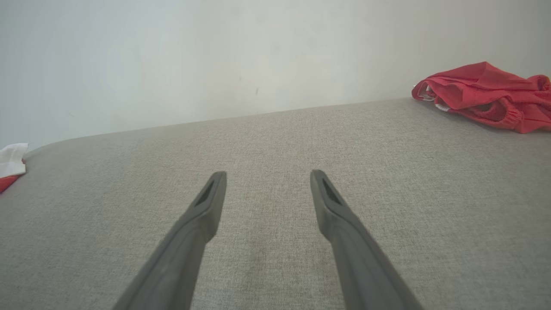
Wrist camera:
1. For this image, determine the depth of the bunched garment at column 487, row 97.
22.7 cm, roughly.
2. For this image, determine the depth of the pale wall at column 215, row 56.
47.8 cm, roughly.
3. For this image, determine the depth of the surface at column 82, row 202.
23.8 cm, roughly.
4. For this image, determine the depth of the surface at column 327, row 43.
44.3 cm, roughly.
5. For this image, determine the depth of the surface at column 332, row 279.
13.7 cm, roughly.
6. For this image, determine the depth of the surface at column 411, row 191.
17.9 cm, roughly.
